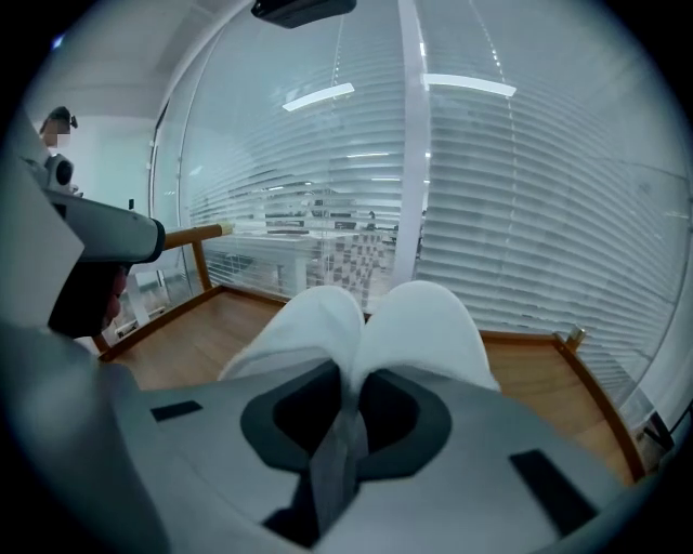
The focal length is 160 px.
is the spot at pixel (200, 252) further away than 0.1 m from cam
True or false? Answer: true
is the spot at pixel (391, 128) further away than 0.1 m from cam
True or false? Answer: true
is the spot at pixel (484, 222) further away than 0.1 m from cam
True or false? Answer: true
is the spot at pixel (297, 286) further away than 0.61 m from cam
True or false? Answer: false
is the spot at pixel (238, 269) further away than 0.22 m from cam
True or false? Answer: true
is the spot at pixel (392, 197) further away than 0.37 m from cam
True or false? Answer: false
